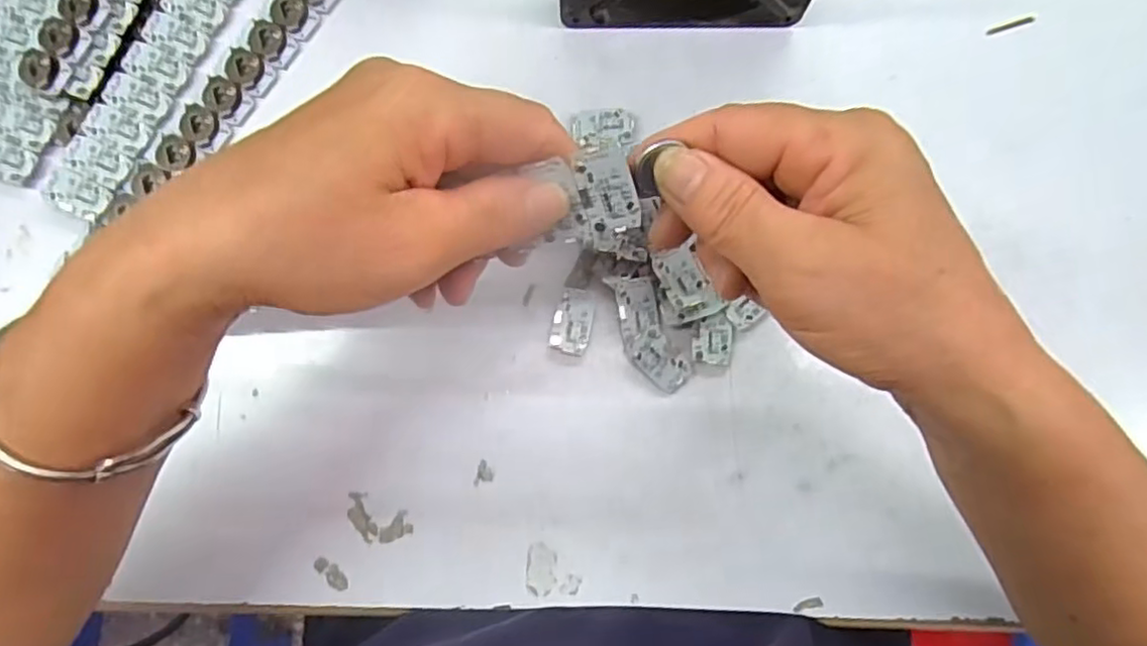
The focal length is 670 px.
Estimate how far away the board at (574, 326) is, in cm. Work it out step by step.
Edge pixels: (580, 289), (565, 354)
Real size ~ 3.1 cm
Size in pixels = sqrt((580 - 565)**2 + (354 - 289)**2) = 67 px
Distance = focal length * real size / size in pixels = 670 * 3.1 / 67 = 31.0 cm
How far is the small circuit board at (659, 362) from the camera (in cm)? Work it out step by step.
Edge pixels: (635, 336), (684, 385)
Real size ~ 3.2 cm
Size in pixels = sqrt((684 - 635)**2 + (385 - 336)**2) = 69 px
Distance = focal length * real size / size in pixels = 670 * 3.2 / 69 = 31.1 cm
